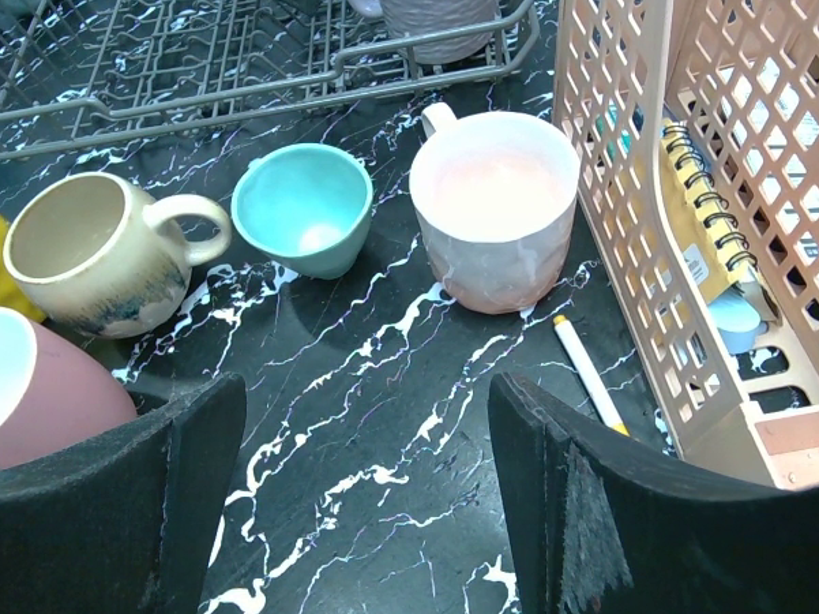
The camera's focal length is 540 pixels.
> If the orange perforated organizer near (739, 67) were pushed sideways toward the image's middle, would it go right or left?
Left
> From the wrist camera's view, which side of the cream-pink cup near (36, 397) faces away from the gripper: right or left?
Left
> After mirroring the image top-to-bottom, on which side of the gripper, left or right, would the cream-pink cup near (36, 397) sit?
Left
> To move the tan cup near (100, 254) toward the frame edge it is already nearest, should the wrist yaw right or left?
Right
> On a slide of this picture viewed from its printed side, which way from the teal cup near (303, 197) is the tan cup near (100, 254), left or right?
Left
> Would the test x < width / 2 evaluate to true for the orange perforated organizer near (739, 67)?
No
